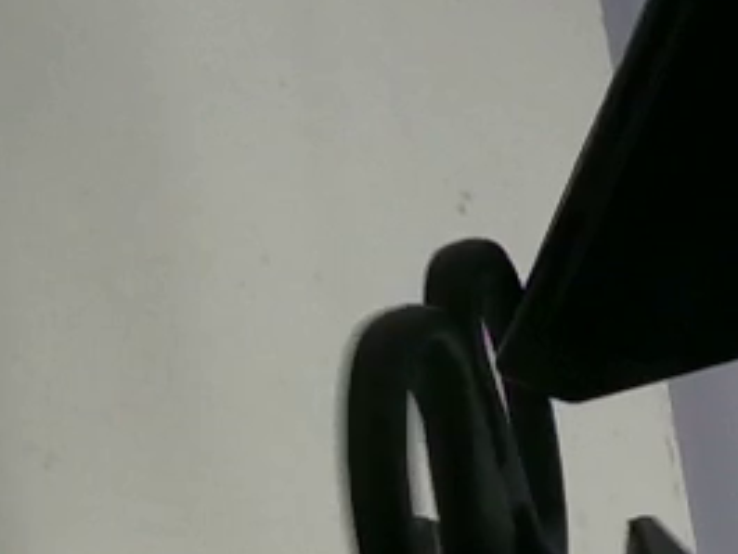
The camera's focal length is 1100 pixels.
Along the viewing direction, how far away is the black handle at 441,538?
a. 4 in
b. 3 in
a.
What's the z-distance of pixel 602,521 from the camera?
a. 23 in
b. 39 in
a.
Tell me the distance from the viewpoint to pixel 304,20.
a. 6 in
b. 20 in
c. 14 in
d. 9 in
b.
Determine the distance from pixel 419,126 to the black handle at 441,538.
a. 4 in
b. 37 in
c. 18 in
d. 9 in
c.
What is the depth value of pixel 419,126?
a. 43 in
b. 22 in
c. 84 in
b.
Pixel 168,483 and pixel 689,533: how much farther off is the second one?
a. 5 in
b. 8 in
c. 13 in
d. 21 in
c.
